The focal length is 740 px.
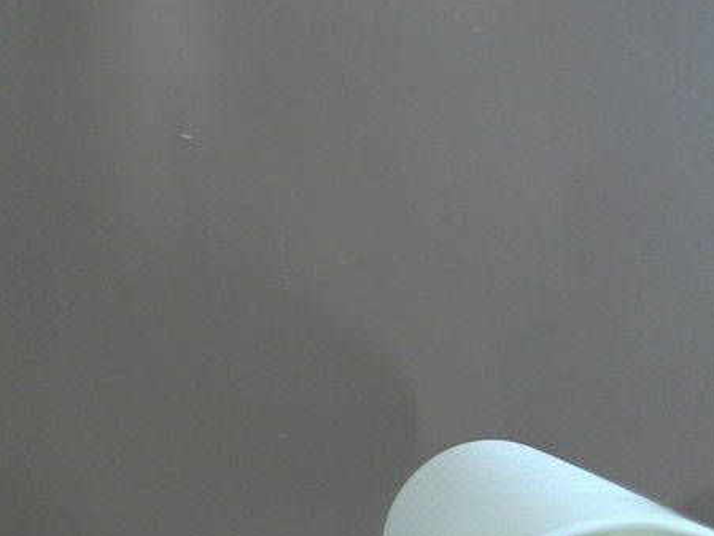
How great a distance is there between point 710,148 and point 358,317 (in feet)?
0.495

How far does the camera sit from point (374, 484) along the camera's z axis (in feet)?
0.828

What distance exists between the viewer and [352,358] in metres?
0.258

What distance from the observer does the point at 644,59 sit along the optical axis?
0.288 meters

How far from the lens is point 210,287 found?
10.10 inches

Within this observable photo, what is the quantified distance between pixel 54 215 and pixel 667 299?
221mm

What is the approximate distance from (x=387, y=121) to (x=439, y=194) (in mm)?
33

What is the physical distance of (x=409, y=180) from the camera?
0.887 ft

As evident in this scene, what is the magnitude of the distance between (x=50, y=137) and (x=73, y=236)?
0.037 metres

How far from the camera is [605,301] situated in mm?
271

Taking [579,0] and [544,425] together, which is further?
[579,0]

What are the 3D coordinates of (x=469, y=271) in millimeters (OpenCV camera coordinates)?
(41, 1, 267)

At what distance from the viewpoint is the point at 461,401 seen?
0.260m

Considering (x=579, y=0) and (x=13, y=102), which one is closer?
(x=13, y=102)

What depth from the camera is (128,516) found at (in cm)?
24.2

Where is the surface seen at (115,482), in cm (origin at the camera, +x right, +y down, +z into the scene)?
(-7.9, 7.0, 24.4)

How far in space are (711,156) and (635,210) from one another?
0.128ft

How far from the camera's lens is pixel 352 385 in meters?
0.257

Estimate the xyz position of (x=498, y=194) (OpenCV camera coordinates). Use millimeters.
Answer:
(52, -27, 273)

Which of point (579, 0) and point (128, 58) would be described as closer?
point (128, 58)

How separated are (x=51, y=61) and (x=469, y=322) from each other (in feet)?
0.582
